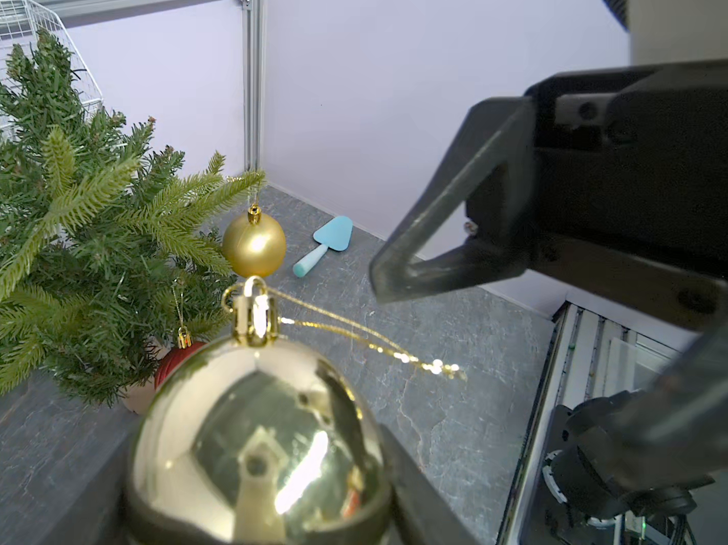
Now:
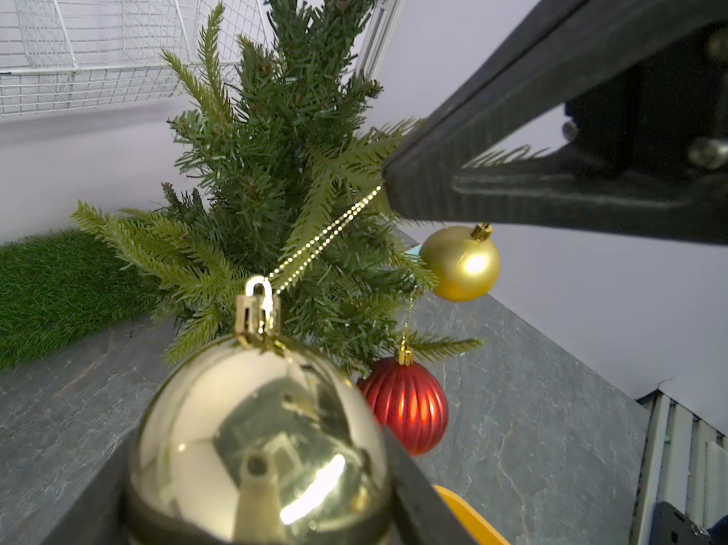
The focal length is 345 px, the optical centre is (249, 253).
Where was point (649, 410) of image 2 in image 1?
[558, 322]
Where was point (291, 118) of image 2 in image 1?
[42, 165]
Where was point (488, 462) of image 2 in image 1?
[388, 409]
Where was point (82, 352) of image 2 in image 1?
[2, 398]
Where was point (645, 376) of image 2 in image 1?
[551, 292]
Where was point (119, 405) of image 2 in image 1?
[36, 438]
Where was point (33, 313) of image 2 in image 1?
out of view
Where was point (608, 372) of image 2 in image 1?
[518, 296]
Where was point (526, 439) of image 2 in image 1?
[428, 379]
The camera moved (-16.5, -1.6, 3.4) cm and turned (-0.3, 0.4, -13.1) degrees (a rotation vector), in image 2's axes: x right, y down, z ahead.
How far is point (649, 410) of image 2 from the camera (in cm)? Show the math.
Match in image 1: (558, 322)
Lens distortion: small, but non-square pixels can throw off triangulation
Estimated depth ≈ 54.5 cm
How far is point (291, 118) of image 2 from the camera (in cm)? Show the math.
Match in image 1: (42, 165)
Lens distortion: small, but non-square pixels can throw off triangulation
Estimated depth ≈ 22.0 cm
